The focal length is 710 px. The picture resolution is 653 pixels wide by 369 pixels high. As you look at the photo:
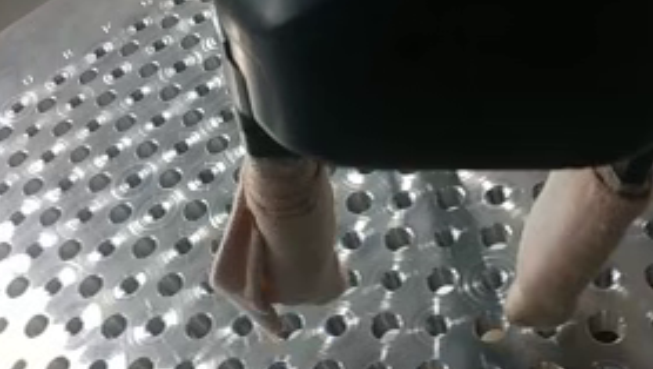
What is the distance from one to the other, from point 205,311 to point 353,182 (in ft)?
0.196

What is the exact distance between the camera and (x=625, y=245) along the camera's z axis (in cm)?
18.0

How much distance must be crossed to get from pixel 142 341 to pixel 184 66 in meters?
0.122

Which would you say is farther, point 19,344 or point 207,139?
point 207,139

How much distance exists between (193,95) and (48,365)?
4.36 inches

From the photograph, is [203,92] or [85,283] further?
[203,92]

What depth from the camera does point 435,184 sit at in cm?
21.4

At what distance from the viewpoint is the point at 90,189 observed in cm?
26.4

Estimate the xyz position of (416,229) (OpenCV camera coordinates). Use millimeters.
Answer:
(26, 13, 206)

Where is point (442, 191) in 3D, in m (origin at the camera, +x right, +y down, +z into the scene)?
(0.035, 0.002, 0.212)

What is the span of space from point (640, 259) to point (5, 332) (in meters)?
0.192

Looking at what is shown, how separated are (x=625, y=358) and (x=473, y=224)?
0.186 ft

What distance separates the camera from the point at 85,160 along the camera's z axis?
10.74 inches

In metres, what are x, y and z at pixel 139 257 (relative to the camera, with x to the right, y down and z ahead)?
(-0.060, 0.024, 0.235)

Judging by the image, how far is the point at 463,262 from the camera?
19.4cm

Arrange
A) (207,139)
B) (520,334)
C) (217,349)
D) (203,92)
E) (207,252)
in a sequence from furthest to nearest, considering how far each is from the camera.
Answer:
(203,92) → (207,139) → (207,252) → (217,349) → (520,334)

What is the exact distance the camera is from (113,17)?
1.082 ft

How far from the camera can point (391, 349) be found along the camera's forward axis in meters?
0.185

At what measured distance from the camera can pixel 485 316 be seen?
18.1cm

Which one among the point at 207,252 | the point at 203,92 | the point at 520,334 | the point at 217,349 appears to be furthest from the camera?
the point at 203,92

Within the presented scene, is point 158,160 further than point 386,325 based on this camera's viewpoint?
Yes

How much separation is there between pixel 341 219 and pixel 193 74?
4.07 inches

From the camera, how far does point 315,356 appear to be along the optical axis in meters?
0.191
